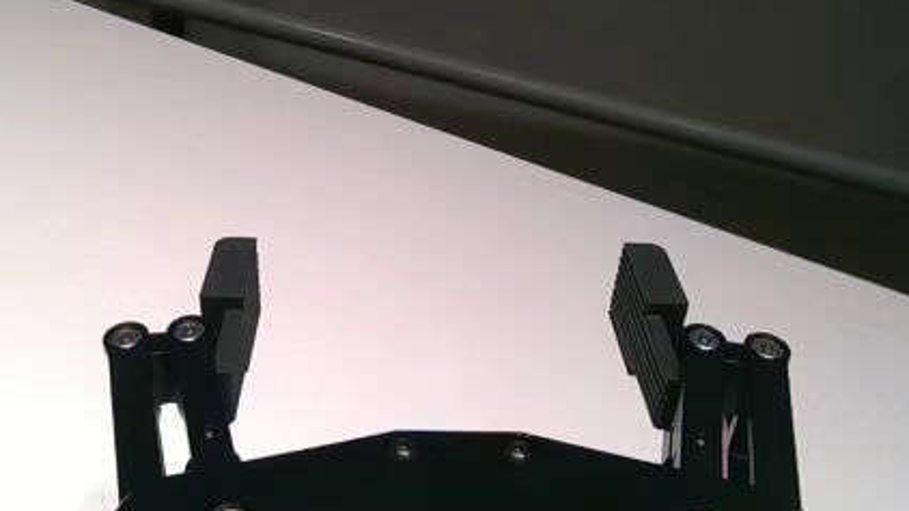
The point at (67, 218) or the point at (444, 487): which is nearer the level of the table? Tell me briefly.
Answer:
It's the point at (67, 218).
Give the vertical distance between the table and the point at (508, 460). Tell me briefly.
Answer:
Its height is 13.7 cm.
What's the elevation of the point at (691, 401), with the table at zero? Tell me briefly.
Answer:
It's 12.7 cm up.
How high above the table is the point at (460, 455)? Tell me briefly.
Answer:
It's 13.6 cm up.
